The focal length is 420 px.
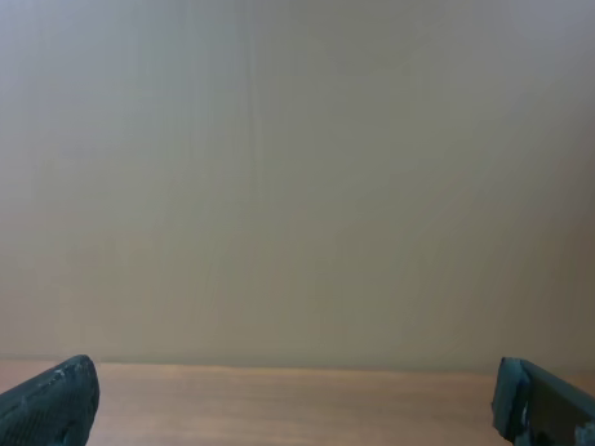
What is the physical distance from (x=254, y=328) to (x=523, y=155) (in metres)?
0.48

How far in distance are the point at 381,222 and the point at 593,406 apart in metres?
0.56

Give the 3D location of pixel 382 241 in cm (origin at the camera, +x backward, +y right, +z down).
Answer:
(-62.5, 12.7, 2.8)

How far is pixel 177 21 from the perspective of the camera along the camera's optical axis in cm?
59.5

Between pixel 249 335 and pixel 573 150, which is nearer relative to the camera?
pixel 573 150

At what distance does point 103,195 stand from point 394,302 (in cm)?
49.6

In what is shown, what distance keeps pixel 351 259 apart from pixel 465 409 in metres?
0.25

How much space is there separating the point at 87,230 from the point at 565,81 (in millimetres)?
751

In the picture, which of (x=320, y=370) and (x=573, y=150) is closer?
(x=573, y=150)

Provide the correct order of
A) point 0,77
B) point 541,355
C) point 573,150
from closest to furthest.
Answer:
1. point 573,150
2. point 541,355
3. point 0,77

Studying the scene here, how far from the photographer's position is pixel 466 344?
2.066ft

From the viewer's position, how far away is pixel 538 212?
57.7 centimetres

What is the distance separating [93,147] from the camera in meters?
0.67

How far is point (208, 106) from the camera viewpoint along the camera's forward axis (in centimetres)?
61.9

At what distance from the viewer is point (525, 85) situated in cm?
54.3

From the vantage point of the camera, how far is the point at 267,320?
684 mm

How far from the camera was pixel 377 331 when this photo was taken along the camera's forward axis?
2.143 ft

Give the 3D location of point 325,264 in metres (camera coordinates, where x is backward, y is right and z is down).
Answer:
(-0.648, 0.044, 0.065)

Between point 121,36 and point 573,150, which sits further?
point 121,36

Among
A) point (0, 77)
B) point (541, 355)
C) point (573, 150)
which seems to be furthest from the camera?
point (0, 77)

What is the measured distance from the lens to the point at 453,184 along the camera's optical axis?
0.59 metres

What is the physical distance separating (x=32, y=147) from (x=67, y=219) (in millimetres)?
128

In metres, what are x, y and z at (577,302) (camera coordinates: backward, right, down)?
(-0.589, 0.401, 0.114)
